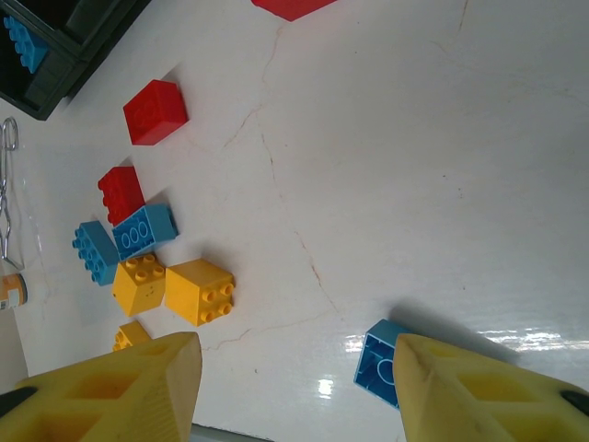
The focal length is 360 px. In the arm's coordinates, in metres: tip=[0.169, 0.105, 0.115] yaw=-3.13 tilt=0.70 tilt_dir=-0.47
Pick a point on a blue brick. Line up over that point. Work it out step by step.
Blue brick: at (379, 369)
Where the gripper would land: (426, 262)
Error right in the image ≈ -0.013 m
Error up in the image ≈ -0.052 m
Image right, in the arm's axes = (cos(yaw), sin(yaw)) = (cos(-3.13), sin(-3.13)) = (-1.000, -0.012)
Image up, in the arm's axes = (-sin(yaw), cos(yaw)) = (0.012, -1.000)
Move = error right * image right + error up * image up = -0.013 * (-1.000, -0.012) + (-0.052) * (0.012, -1.000) = (0.012, 0.052) m
Goal = tip + move = (0.169, 0.105) + (0.012, 0.052) = (0.181, 0.157) m
Distance to move = sqrt(0.012^2 + 0.052^2) = 0.053 m
Lined up before moving (within 0.02 m)? 0.053 >= 0.02, so no
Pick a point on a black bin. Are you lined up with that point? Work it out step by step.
Black bin: at (84, 41)
Where the gripper would land: (426, 262)
Error right in the image ≈ -0.266 m
Error up in the image ≈ 0.144 m
Image right, in the arm's axes = (cos(yaw), sin(yaw)) = (cos(-3.13), sin(-3.13)) = (-1.000, -0.012)
Image up, in the arm's axes = (-sin(yaw), cos(yaw)) = (0.012, -1.000)
Move = error right * image right + error up * image up = -0.266 * (-1.000, -0.012) + 0.144 * (0.012, -1.000) = (0.268, -0.141) m
Goal = tip + move = (0.169, 0.105) + (0.268, -0.141) = (0.437, -0.036) m
Distance to move = sqrt(0.268^2 + (-0.141)^2) = 0.303 m
Lined up (within 0.02 m)? 0.303 >= 0.02, so no
